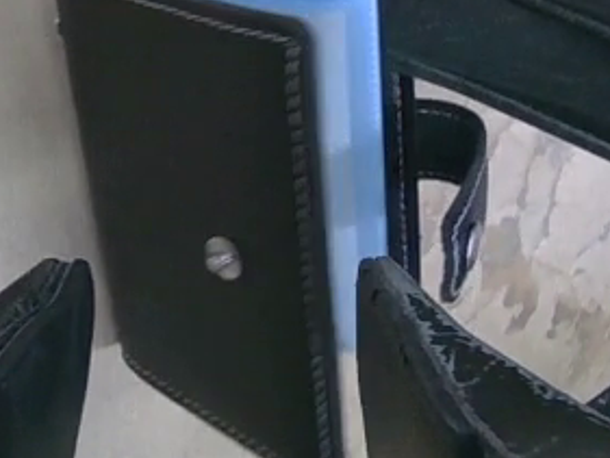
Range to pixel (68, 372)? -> 0.127 m.
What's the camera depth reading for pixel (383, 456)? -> 0.118 m.
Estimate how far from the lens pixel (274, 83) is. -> 0.148 m.
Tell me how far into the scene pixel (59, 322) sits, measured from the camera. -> 0.120 m.
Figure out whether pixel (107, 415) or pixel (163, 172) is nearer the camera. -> Pixel (163, 172).
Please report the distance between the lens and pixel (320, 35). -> 0.148 m.
